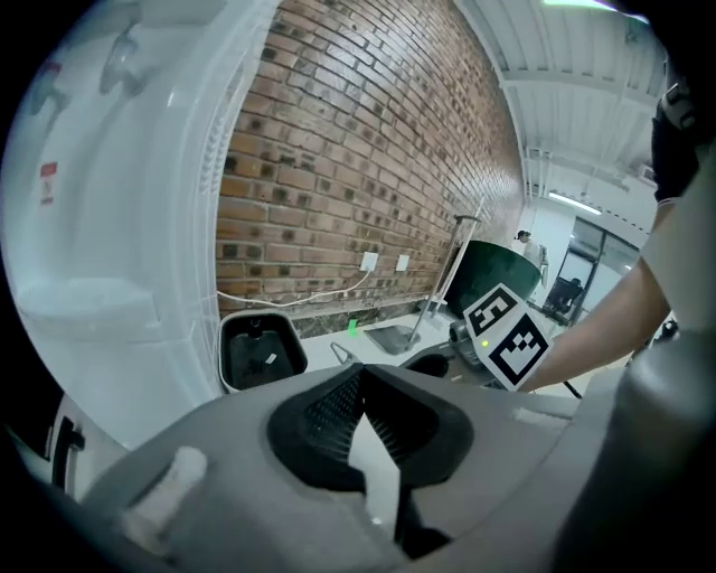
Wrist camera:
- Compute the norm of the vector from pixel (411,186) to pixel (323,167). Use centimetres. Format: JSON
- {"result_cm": 44.1}
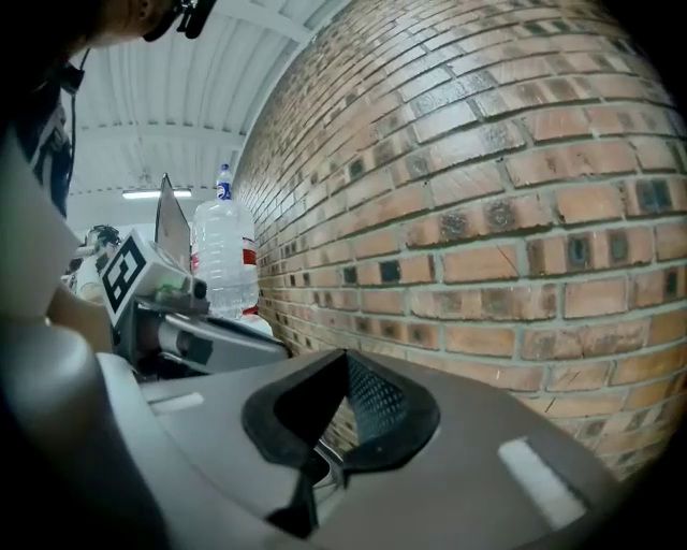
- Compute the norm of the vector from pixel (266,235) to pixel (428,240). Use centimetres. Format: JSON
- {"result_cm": 77.3}
